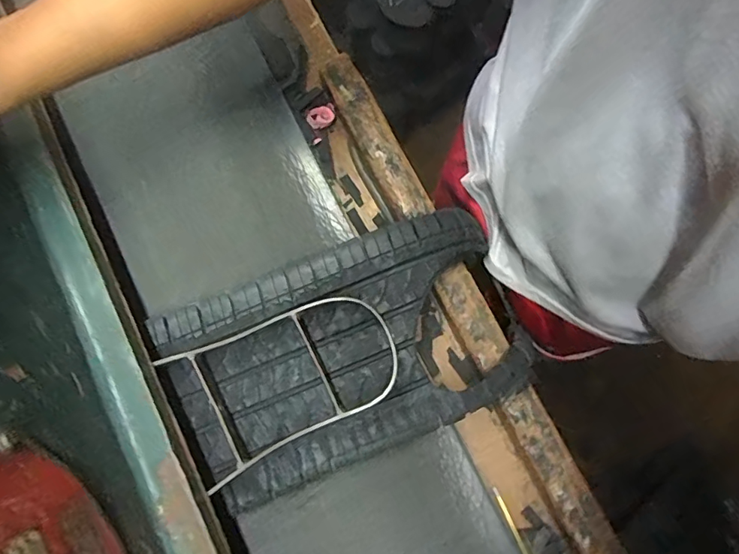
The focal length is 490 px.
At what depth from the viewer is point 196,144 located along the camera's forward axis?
18.71 inches

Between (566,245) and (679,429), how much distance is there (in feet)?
4.266

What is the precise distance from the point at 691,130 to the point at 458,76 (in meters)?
1.320

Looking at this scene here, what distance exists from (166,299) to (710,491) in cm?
144.9

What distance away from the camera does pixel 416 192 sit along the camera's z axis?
48.6 cm

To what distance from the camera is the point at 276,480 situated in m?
0.405

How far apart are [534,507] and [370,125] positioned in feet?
1.322

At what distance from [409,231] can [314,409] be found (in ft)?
0.577

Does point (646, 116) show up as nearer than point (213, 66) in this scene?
Yes

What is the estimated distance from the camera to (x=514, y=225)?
44.0cm

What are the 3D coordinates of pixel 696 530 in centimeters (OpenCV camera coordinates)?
(80.7, 62.6, 121.8)

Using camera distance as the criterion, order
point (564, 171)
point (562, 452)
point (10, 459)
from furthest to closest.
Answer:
1. point (562, 452)
2. point (564, 171)
3. point (10, 459)

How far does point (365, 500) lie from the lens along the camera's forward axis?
1.370 ft

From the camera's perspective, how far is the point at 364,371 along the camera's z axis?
1.373 feet

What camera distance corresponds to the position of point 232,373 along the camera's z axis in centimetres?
41.6

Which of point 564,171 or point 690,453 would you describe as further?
point 690,453

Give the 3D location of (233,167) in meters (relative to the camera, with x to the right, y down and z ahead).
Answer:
(-0.131, -0.105, 0.473)

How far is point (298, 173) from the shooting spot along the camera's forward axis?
46.2 cm

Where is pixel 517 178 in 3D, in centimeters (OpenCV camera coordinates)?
(11.8, -7.9, 39.4)

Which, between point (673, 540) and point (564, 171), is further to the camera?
point (673, 540)

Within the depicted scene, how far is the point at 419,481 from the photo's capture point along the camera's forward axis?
420 mm

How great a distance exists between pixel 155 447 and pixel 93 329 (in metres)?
0.098

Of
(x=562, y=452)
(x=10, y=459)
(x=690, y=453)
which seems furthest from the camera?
(x=690, y=453)
